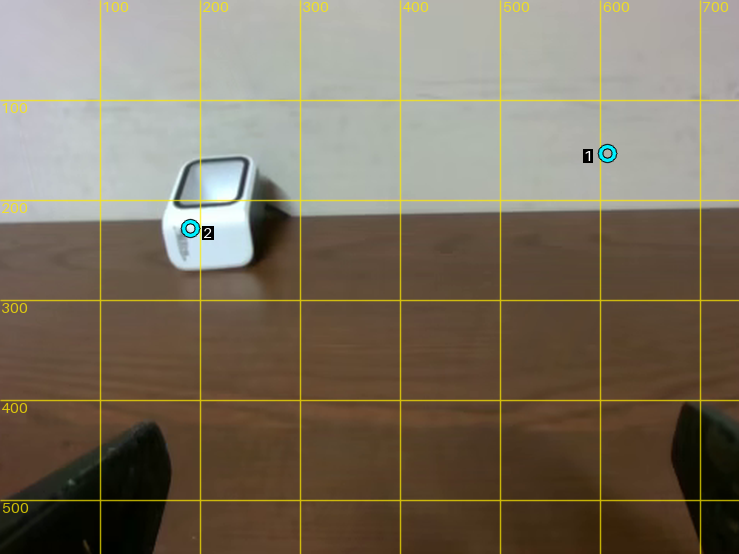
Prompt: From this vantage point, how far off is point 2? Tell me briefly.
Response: Its depth is about 0.497m.

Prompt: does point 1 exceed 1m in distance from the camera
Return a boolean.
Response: false

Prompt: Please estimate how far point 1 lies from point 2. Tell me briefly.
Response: Just about 0.446m.

